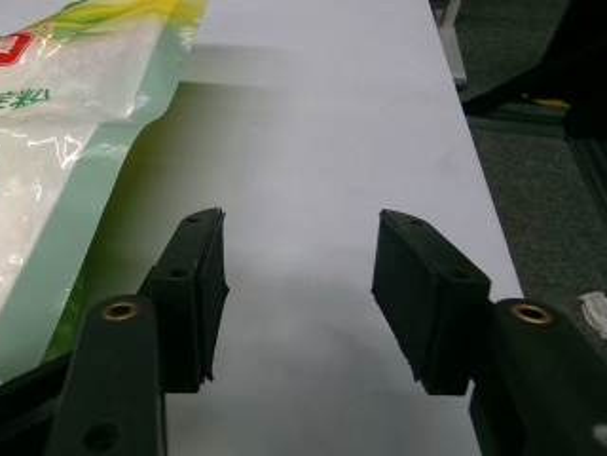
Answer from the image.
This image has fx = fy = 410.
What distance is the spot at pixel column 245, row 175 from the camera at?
It's 16.0 cm away.

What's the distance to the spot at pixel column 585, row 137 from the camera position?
Looks like 101.7 cm.

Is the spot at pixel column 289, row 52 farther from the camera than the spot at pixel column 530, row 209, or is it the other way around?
The spot at pixel column 530, row 209 is more distant.

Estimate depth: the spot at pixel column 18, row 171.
8.8 cm, roughly.

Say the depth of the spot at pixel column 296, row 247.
Close to 14.0 cm.

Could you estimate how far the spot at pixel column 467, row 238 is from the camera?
Roughly 14.6 cm from the viewpoint.

